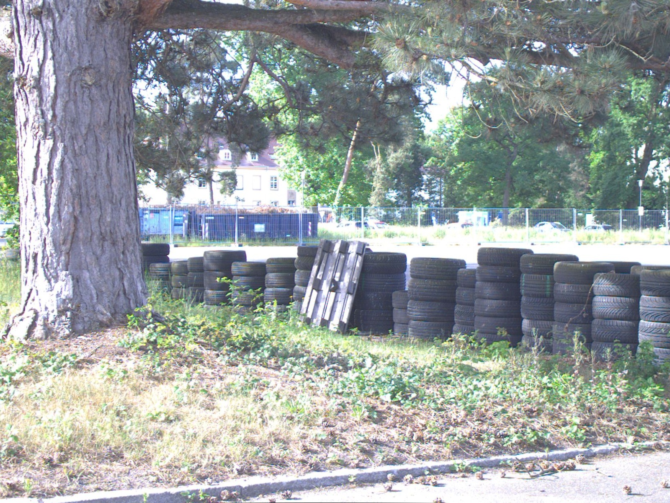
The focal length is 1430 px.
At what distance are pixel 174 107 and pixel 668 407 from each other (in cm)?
913

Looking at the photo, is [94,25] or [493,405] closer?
[493,405]

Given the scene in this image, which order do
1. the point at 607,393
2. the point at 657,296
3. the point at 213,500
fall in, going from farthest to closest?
the point at 657,296, the point at 607,393, the point at 213,500

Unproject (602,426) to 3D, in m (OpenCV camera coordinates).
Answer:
(1.75, 1.14, 9.39)

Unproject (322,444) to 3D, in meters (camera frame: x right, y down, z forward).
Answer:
(-0.07, 1.11, 8.37)

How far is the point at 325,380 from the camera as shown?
10038 millimetres

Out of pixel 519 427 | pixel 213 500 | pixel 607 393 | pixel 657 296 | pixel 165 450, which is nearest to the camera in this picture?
pixel 213 500

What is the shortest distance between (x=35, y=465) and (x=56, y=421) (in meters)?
0.61

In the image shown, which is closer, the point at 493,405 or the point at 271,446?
the point at 271,446

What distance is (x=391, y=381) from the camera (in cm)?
1044

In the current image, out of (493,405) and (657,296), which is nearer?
(493,405)

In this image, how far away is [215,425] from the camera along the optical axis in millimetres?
8547

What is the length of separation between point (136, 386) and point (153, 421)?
2.76 ft

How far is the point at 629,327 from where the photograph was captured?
46.0ft

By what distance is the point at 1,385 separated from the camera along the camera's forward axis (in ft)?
30.5

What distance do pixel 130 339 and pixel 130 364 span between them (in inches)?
16.4

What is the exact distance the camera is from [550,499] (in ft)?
25.4

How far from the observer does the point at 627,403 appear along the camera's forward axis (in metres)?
10.2

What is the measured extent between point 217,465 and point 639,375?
4898 millimetres

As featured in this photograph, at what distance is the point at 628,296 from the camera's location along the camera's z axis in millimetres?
14026

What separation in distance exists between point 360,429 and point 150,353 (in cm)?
218

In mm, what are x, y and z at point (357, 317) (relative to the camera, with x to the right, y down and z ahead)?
(275, 820, 17812)

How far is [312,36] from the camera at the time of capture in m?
11.9
